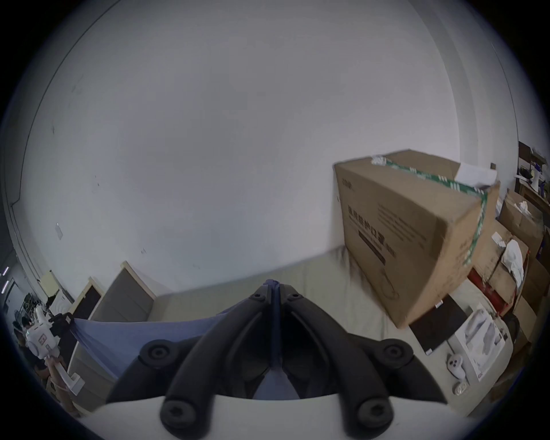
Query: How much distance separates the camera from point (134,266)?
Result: About 88.0 cm
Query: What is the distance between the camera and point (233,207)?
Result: About 78.1 cm
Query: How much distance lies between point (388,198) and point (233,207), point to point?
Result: About 66.0 cm
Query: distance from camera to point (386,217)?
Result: About 44.3 cm
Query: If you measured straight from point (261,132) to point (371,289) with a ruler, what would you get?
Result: About 86.2 cm
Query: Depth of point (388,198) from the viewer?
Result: About 40.6 cm
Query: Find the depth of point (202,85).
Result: About 50.2 cm
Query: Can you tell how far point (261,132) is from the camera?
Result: About 63.6 cm
